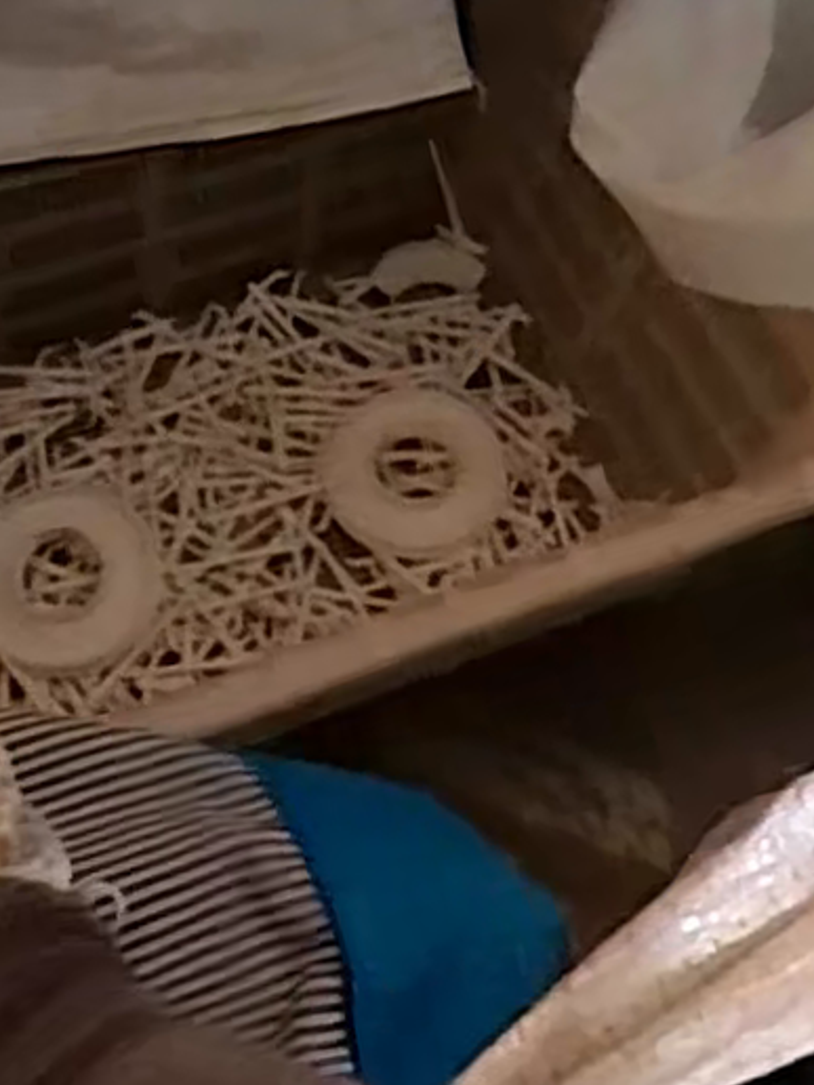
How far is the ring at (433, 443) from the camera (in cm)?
103.5
